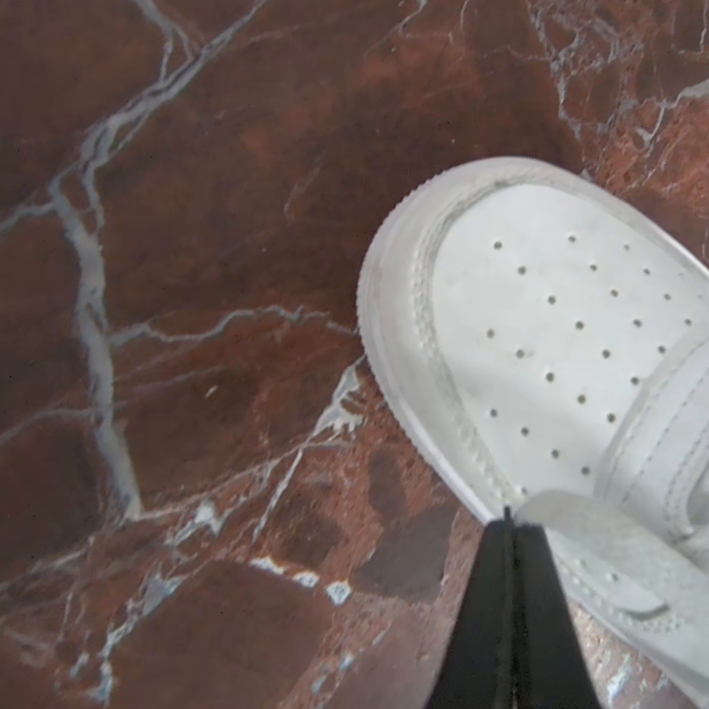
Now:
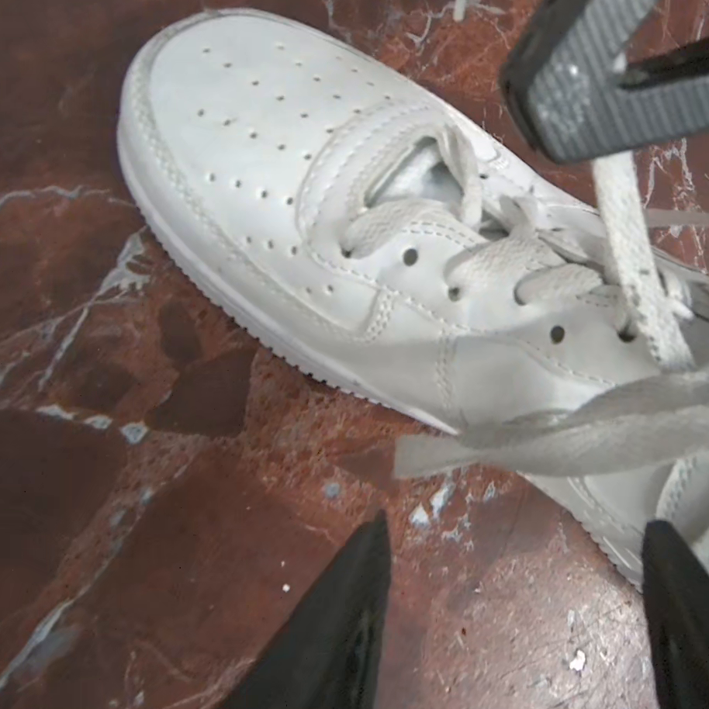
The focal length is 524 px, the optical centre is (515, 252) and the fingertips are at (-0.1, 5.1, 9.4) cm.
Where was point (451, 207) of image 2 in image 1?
out of view
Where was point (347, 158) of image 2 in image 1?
[661, 434]
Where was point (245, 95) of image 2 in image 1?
[541, 316]
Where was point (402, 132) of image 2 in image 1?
out of view
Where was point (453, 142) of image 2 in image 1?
out of view
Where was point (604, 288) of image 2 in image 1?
out of view
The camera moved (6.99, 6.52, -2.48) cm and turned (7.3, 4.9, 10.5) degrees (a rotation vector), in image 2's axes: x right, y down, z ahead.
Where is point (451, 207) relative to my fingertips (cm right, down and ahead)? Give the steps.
Same point in image 1: out of view, so can't triangulate
Depth by eye: about 13.2 cm
Right of the camera = (x - centre x) * depth / focal length = (451 - 515) * 13.2 / 524 = -1.6 cm
Down from the camera = (y - centre y) * depth / focal length = (207 - 252) * 13.2 / 524 = -1.1 cm
From the fingertips = (right, down, depth) - fingertips = (-1.6, -1.1, 13.2) - (-0.1, 5.1, 9.4) = (-1.5, -6.2, 3.8) cm
If I closed now, would that point be between the fingertips? no
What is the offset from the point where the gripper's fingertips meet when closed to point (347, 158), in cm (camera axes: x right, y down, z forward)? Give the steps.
Same point in image 1: (661, 434)
Lens distortion: small
Corrected for the turn = (661, 434) rotated by (-7.3, -4.9, -10.5) degrees = (657, 480)
Disparity in y = 480 - 158 = 322 px
Pixels from centre = 480 - 252 = 228 px
Depth = (focal length * move down - pixels from centre * move ahead) / disparity = (524 * 6.52 - 228 * (-2.48)) / 322 = (3416.48 - (-565.44)) / 322 = 3981.92 / 322 = 12.4 cm
Right of the camera = (x - centre x) * depth / focal length = (347 - 515) * 12.4 / 524 = -4.0 cm
Down from the camera = (y - centre y) * depth / focal length = (158 - 252) * 12.4 / 524 = -2.2 cm
From the fingertips = (right, down, depth) - fingertips = (-4.0, -2.2, 12.4) - (-0.1, 5.1, 9.4) = (-3.9, -7.3, 3.0) cm
If I closed now, would that point be between the fingertips? no
